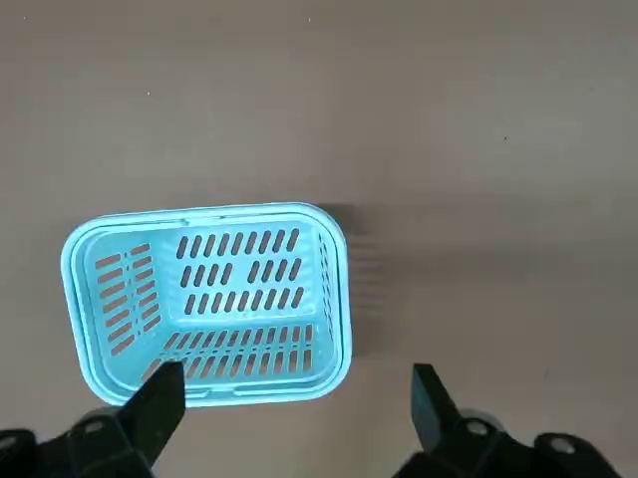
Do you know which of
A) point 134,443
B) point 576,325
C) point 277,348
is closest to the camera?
point 134,443

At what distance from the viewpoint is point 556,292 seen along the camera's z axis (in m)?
0.62

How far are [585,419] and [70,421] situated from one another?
897 millimetres

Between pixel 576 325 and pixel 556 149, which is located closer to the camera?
pixel 556 149

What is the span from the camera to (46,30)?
0.56 meters

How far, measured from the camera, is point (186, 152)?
0.59 m

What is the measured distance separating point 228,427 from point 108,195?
437 millimetres

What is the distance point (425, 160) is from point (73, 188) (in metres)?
0.55

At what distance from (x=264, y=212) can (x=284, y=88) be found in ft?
0.81

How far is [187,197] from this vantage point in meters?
0.60

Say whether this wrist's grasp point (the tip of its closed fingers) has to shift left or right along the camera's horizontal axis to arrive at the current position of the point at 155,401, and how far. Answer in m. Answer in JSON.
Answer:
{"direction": "left", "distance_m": 0.042}

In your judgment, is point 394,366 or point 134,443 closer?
point 134,443

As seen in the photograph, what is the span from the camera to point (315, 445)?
67.7 cm

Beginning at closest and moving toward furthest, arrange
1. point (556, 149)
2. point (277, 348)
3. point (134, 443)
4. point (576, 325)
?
1. point (134, 443)
2. point (277, 348)
3. point (556, 149)
4. point (576, 325)

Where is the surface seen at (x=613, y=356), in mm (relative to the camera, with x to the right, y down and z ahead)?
(492, 188, 644)

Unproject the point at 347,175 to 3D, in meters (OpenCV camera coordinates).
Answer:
(0.041, -0.105, 0.592)

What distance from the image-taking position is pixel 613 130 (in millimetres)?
577

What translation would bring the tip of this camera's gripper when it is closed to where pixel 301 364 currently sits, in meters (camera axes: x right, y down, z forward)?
(-0.016, 0.105, 0.343)

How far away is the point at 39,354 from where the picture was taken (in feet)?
2.12

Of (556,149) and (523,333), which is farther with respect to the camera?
(523,333)

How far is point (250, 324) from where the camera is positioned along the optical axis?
62.2 cm

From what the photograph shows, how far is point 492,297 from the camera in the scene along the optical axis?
0.63m

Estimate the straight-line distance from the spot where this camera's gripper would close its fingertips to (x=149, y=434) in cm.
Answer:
6.1

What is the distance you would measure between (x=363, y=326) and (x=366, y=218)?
0.18 m

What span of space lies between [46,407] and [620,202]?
100.8cm

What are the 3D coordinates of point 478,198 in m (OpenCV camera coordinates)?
(0.245, -0.071, 0.597)

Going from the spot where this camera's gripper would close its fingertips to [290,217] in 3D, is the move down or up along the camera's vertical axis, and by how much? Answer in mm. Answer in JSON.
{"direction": "up", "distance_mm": 80}
